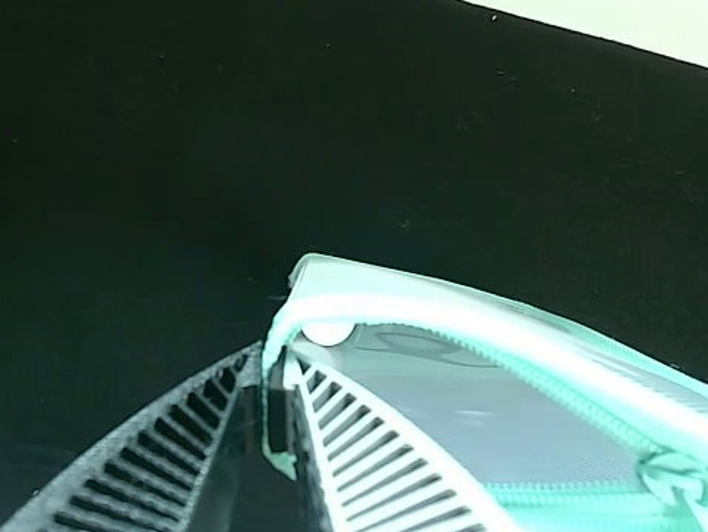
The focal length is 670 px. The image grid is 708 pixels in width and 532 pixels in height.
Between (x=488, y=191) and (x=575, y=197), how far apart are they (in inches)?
1.73

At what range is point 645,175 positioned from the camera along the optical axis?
13.42 inches

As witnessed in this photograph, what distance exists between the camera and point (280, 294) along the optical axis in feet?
0.977

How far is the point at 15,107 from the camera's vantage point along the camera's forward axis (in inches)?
11.82

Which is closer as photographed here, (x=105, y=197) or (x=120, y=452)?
(x=120, y=452)

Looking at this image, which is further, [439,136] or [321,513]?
[439,136]

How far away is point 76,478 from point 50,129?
24.4 cm

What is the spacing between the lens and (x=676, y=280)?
12.96 inches

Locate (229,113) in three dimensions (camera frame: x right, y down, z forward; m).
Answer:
(-0.059, -0.072, 0.315)

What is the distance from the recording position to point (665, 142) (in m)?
0.347

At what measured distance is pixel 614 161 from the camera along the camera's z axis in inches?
13.39

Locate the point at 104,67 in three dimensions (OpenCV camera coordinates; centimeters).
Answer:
(-11.7, -9.3, 31.1)

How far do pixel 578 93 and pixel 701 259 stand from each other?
10.2cm

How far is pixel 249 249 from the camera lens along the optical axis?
11.84 inches

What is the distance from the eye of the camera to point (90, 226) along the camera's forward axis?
0.960 feet

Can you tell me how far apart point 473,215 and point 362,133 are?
0.066 metres

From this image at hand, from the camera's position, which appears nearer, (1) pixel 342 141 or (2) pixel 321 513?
(2) pixel 321 513

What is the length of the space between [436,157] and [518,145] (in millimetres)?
42

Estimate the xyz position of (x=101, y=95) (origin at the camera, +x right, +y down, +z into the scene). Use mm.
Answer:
(-117, -79, 307)

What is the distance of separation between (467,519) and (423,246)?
0.746 feet

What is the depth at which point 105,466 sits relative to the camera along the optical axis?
0.101m
